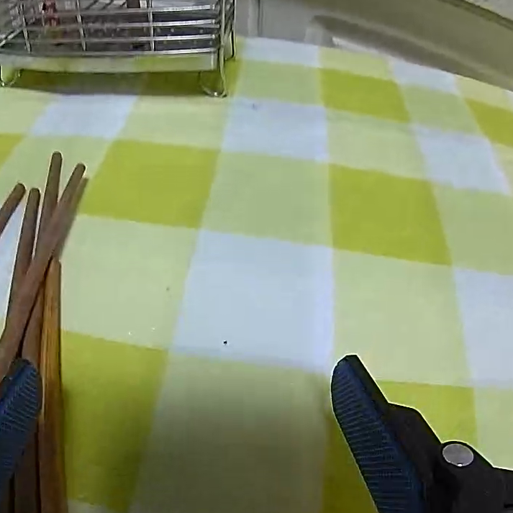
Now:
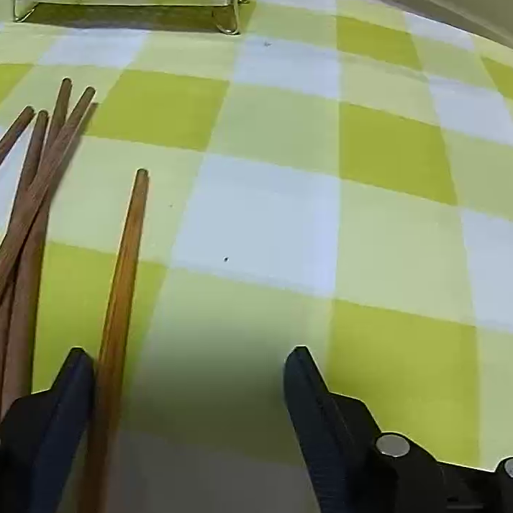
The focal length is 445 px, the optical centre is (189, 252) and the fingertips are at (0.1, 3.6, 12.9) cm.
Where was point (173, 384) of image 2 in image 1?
[179, 465]
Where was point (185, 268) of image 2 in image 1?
[186, 353]
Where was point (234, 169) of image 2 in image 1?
[230, 245]
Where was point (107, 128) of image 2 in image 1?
[100, 206]
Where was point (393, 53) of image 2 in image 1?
[380, 105]
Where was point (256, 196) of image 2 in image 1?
[252, 273]
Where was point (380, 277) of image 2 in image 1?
[377, 347]
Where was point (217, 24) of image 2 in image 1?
[204, 87]
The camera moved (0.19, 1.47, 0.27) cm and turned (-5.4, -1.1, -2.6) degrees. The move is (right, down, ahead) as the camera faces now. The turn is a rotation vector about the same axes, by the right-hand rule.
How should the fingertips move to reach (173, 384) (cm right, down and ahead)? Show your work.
Match in image 1: (179, 465)
Lens distortion: too large to triangulate
Depth by eye ≈ 12.6 cm
Right of the camera = (x − centre x) × depth ÷ focal length = (173 − 189) × 12.6 ÷ 445 = -0.5 cm
Down from the camera = (y − centre y) × depth ÷ focal length = (384 − 252) × 12.6 ÷ 445 = 3.7 cm
Offset = (right, down, depth) − fingertips = (-0.5, 3.7, 12.6) − (0.1, 3.6, 12.9) = (-0.6, 0.1, -0.3) cm
If I closed now, would that point be between the fingertips? yes
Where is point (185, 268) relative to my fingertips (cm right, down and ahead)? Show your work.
Match in image 1: (186, 353)
Lens distortion: small
Without the rotation = (186, 353) rotated by (5.4, 1.1, 2.6) degrees = (191, 310)
Shift in y = 310 − 268 = 42 px
Pixels from centre = 310 − 252 = 58 px
Depth = (focal length × move down − pixels from centre × move ahead) ÷ shift = (445 × 1.47 − 58 × 0.27) ÷ 42 = (654.15 − 15.66) ÷ 42 = 638.49 ÷ 42 = 15.2 cm
Right of the camera = (x − centre x) × depth ÷ focal length = (185 − 189) × 15.2 ÷ 445 = -0.1 cm
Down from the camera = (y − centre y) × depth ÷ focal length = (268 − 252) × 15.2 ÷ 445 = 0.5 cm
Offset = (right, down, depth) − fingertips = (-0.1, 0.5, 15.2) − (0.1, 3.6, 12.9) = (-0.2, -3.1, 2.3) cm
If I closed now, would that point be between the fingertips? no
